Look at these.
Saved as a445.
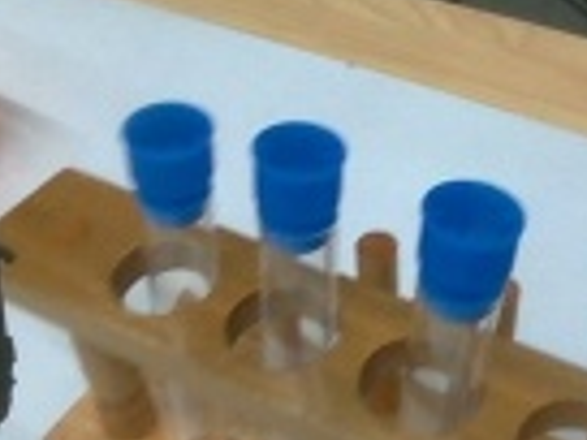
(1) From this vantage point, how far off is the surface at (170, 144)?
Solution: About 16.4 cm
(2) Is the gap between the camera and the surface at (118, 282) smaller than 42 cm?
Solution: Yes
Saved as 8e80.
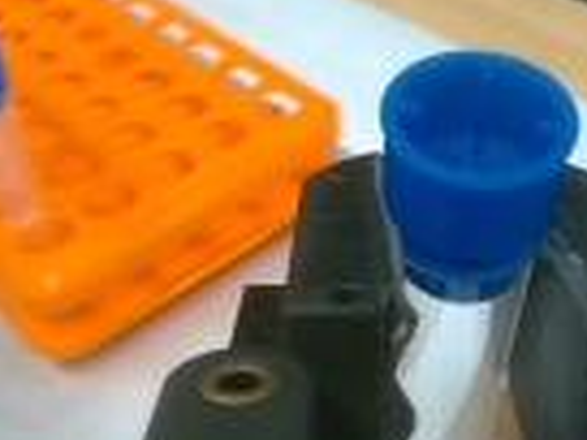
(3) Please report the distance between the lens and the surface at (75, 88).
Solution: About 35.1 cm
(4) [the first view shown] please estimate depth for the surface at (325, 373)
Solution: About 17.4 cm
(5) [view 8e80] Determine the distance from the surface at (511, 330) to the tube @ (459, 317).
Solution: About 0.7 cm
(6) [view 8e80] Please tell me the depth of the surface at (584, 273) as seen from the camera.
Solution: About 7.8 cm
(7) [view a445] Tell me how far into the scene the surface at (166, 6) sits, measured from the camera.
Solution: About 49.7 cm
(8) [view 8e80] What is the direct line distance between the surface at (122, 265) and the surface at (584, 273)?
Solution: About 22.2 cm
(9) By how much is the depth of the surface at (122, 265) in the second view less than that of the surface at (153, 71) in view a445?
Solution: 12.8 cm
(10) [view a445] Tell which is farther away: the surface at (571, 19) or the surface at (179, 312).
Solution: The surface at (571, 19)
